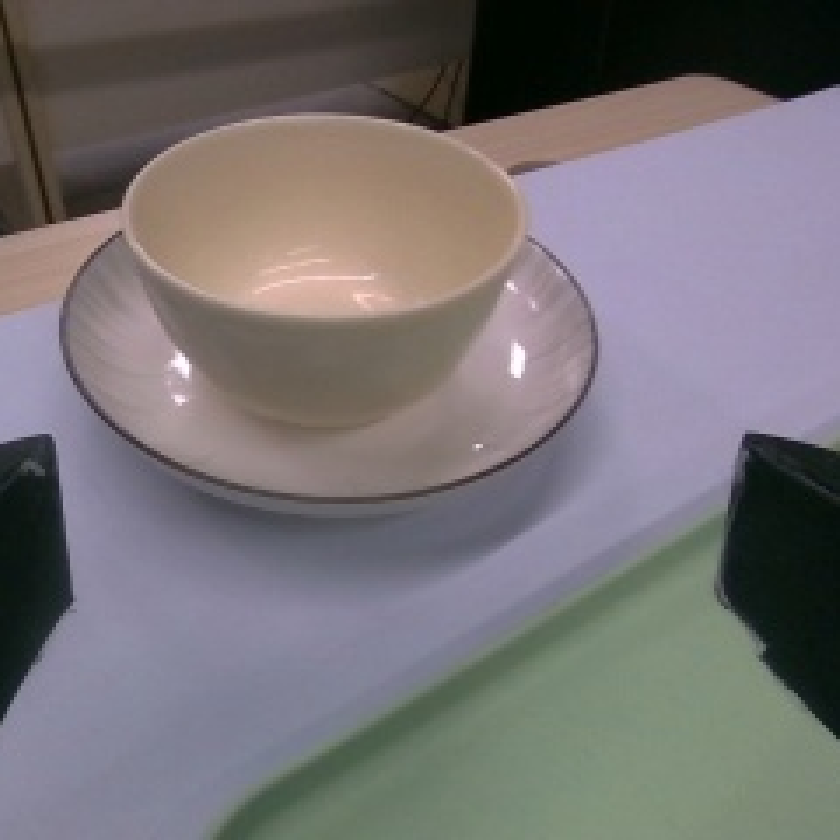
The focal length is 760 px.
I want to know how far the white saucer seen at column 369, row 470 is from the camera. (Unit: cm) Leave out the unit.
24
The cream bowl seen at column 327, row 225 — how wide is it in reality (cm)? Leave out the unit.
10
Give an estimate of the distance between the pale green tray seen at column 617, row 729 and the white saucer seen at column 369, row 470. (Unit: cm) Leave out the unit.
10
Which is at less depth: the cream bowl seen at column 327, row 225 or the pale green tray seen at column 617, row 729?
pale green tray
